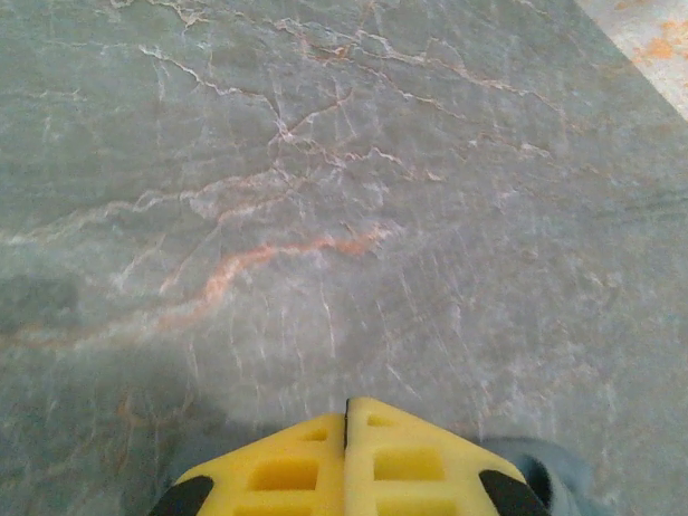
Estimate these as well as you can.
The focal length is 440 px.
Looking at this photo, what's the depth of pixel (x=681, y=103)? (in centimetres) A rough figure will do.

It's roughly 46 cm from the lens.

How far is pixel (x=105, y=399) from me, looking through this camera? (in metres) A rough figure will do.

Maybe 0.13 m.

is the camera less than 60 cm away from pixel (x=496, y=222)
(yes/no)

yes

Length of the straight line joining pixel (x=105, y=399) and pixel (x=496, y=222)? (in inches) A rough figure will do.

~8 in

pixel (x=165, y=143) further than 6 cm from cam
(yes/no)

yes

